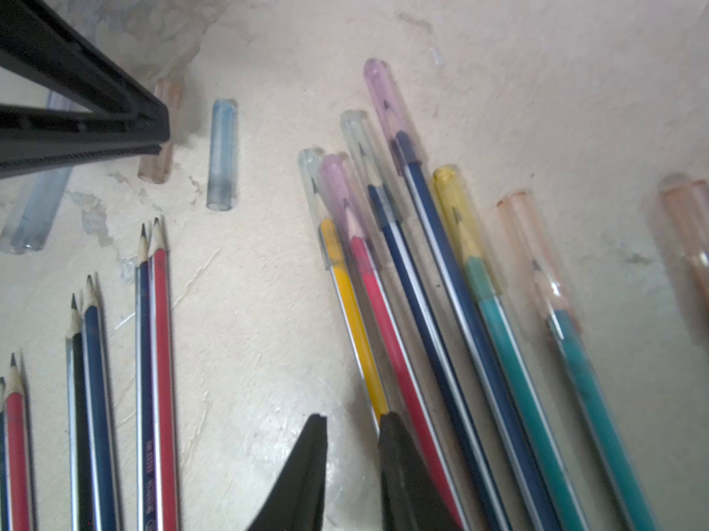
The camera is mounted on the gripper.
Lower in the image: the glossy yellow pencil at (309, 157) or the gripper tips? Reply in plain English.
In the image, the gripper tips appear lower than the glossy yellow pencil at (309, 157).

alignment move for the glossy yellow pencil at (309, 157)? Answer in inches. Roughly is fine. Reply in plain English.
1 inch to the left and 3 inches up in the gripper's own frame.

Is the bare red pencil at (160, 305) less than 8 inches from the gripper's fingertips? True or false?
True

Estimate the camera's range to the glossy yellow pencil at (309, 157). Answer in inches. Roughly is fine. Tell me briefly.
5 inches from the camera.

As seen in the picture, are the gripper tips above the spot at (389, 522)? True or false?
True.

